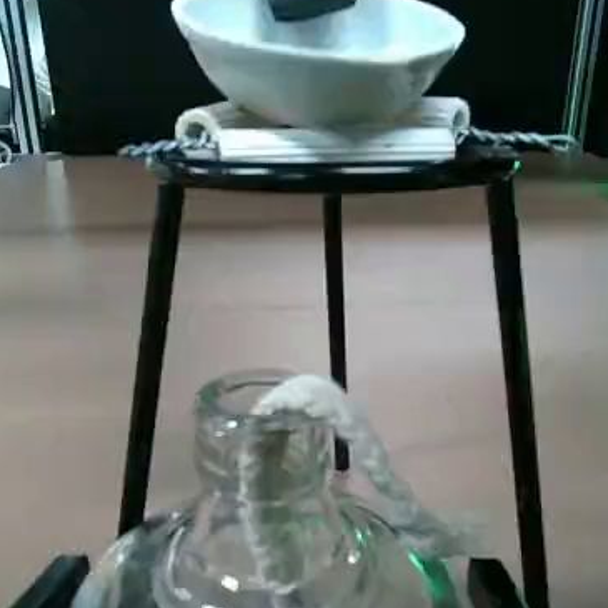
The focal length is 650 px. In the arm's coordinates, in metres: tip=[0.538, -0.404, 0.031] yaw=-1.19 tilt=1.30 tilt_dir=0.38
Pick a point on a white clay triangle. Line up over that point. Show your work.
White clay triangle: at (323, 135)
Where the gripper would land: (283, 566)
Error right in the image ≈ 0.012 m
Error up in the image ≈ 0.011 m
Image right, in the arm's axes = (cos(yaw), sin(yaw)) = (cos(-1.19), sin(-1.19)) = (0.372, -0.928)
Image up, in the arm's axes = (-sin(yaw), cos(yaw)) = (0.928, 0.372)
Move = error right * image right + error up * image up = 0.012 * (0.372, -0.928) + 0.011 * (0.928, 0.372) = (0.015, -0.007) m
New position = tip + move = (0.538, -0.404) + (0.015, -0.007) = (0.553, -0.411) m
Length of the move = sqrt(0.015^2 + (-0.007)^2) = 0.017 m
Lined up to begin with (within 0.02 m)? 0.017 < 0.02, so yes
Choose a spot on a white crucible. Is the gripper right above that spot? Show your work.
White crucible: at (315, 57)
Where the gripper would land: (283, 566)
Error right in the image ≈ 0.011 m
Error up in the image ≈ 0.008 m
Image right, in the arm's axes = (cos(yaw), sin(yaw)) = (cos(-1.19), sin(-1.19)) = (0.372, -0.928)
Image up, in the arm's axes = (-sin(yaw), cos(yaw)) = (0.928, 0.372)
Move = error right * image right + error up * image up = 0.011 * (0.372, -0.928) + 0.008 * (0.928, 0.372) = (0.012, -0.007) m
New position = tip + move = (0.538, -0.404) + (0.012, -0.007) = (0.550, -0.411) m
Length of the move = sqrt(0.012^2 + (-0.007)^2) = 0.014 m
Lined up (within 0.02 m)? 0.014 < 0.02, so yes
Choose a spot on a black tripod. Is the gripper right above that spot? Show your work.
Black tripod: at (152, 350)
Where the gripper would land: (283, 566)
Error right in the image ≈ -0.027 m
Error up in the image ≈ 0.010 m
Image right, in the arm's axes = (cos(yaw), sin(yaw)) = (cos(-1.19), sin(-1.19)) = (0.372, -0.928)
Image up, in the arm's axes = (-sin(yaw), cos(yaw)) = (0.928, 0.372)
Move = error right * image right + error up * image up = -0.027 * (0.372, -0.928) + 0.010 * (0.928, 0.372) = (-0.001, 0.029) m
New position = tip + move = (0.538, -0.404) + (-0.001, 0.029) = (0.537, -0.375) m
Length of the move = sqrt((-0.001)^2 + 0.029^2) = 0.029 m
Lined up (within 0.02 m)? 0.029 >= 0.02, so no
